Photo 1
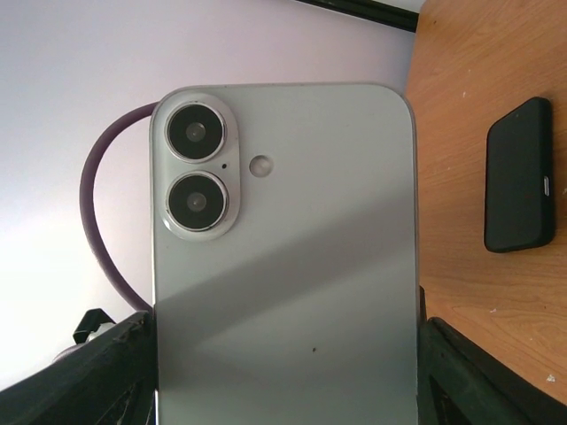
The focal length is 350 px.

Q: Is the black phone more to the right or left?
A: Right.
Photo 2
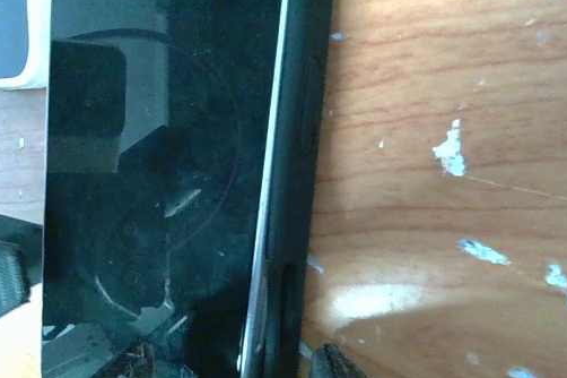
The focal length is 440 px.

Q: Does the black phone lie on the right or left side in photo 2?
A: Left.
